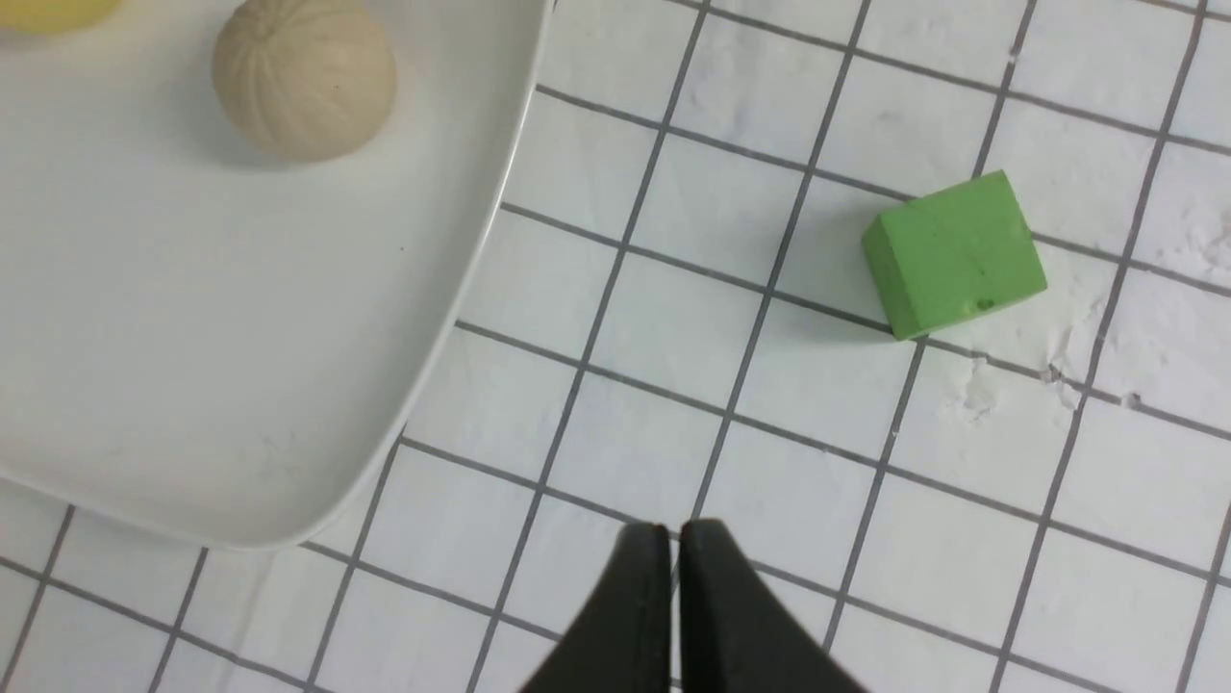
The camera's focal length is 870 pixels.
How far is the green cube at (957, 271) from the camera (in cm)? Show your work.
True size: about 3.3 cm
Edge pixels: (931, 195), (973, 317)
Size in the image = sqrt((973 - 931)^2 + (317 - 195)^2) = 129 px
Distance = focal length * true size / size in the image = 870 * 3.3 / 129 = 22.3 cm
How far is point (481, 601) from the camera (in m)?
0.263
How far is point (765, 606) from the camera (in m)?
0.085
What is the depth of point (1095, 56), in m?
0.261
